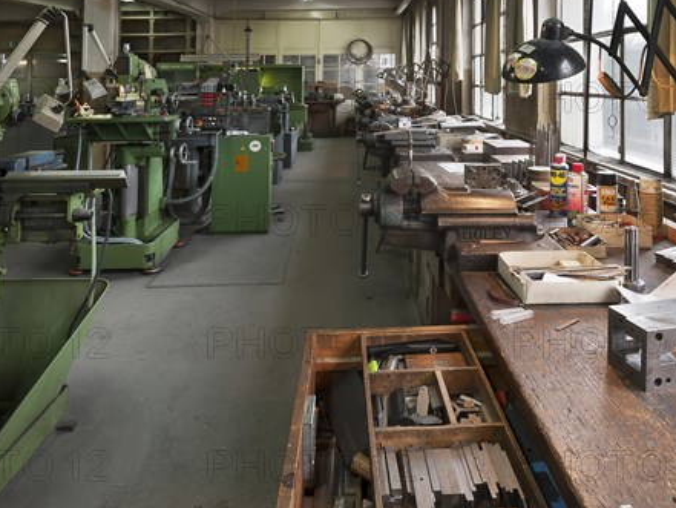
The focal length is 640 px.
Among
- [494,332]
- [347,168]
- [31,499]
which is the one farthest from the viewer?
[347,168]

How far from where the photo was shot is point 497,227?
1881mm

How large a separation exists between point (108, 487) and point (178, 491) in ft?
0.73

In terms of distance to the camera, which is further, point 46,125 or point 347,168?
point 347,168

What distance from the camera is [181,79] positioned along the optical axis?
26.1 feet

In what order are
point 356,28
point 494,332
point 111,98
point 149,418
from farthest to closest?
point 356,28, point 111,98, point 149,418, point 494,332

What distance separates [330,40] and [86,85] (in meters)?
10.9

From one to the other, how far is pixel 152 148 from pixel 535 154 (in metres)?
2.40

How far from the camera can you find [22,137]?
675cm

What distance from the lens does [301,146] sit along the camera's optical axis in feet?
35.1

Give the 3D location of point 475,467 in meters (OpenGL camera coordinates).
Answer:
(0.24, -0.37, -1.10)

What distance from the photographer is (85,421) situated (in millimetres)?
2322

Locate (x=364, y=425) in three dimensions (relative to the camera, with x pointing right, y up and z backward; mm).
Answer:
(56, -367, -1359)

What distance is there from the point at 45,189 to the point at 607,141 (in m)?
3.07

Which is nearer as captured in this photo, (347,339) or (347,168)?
(347,339)

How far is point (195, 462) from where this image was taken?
6.74 ft

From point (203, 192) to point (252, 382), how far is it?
8.79 feet

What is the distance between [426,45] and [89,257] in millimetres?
8029

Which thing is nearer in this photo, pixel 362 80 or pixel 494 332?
pixel 494 332

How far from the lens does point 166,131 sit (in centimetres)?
418

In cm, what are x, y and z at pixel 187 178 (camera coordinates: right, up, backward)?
(-133, 67, -572)

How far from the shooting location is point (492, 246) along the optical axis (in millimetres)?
1782

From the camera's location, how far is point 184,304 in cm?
350
